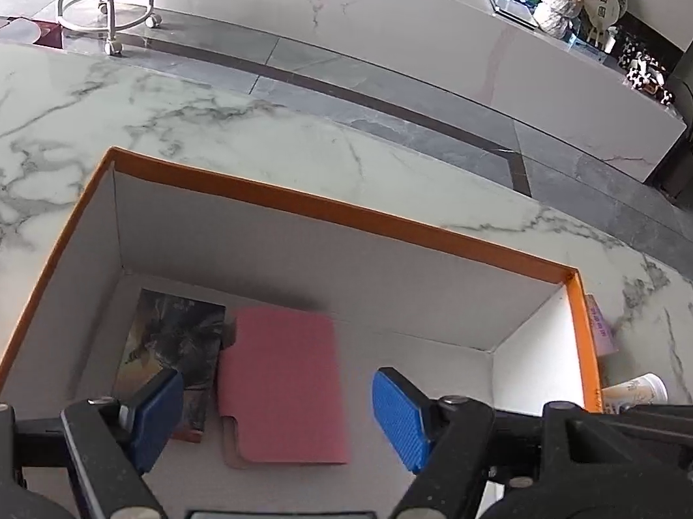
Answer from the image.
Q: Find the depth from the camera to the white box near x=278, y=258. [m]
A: 0.293 m.
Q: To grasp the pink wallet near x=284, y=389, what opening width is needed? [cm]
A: 7.8 cm.
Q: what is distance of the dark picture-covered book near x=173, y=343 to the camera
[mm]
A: 282 mm.
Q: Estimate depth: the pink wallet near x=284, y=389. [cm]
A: 28.6 cm.
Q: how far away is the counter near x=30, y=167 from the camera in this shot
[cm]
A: 37.4 cm.
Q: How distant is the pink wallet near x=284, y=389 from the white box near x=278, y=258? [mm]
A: 79 mm.
